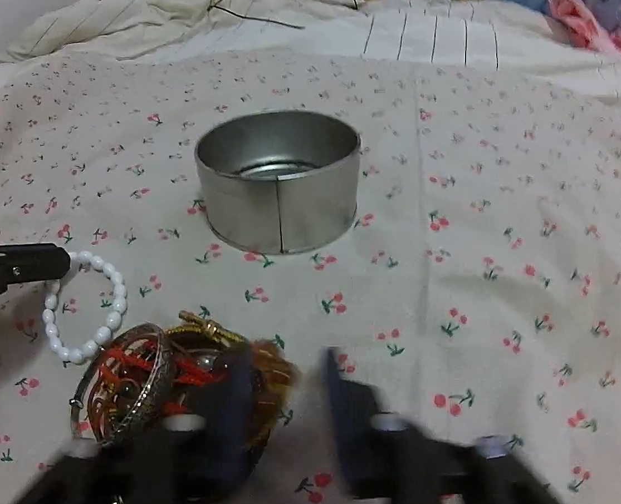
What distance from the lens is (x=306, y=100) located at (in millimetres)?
335

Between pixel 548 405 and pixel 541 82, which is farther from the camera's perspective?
pixel 541 82

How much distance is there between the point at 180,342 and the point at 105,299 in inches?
2.54

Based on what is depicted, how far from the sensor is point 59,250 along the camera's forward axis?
0.524ft

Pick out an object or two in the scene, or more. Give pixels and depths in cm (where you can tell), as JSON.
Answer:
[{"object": "round metal tin", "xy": [279, 179], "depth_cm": 16.1}, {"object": "bracelet", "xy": [101, 307]}]

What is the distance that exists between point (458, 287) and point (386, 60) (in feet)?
1.27

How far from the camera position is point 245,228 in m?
0.18

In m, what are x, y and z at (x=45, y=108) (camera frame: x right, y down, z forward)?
(-0.381, -0.223, 0.359)

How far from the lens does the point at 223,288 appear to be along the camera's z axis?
0.571ft

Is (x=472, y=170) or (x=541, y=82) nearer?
(x=472, y=170)

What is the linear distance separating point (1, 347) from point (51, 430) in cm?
7.6

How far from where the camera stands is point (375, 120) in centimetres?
29.8

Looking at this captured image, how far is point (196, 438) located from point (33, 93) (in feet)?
1.80

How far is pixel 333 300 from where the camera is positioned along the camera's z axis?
0.17 m

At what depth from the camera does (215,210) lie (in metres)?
0.19

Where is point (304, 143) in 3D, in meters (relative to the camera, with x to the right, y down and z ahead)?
(-0.003, -0.077, 0.236)

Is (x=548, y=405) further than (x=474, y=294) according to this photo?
No

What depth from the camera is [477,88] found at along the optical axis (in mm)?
337
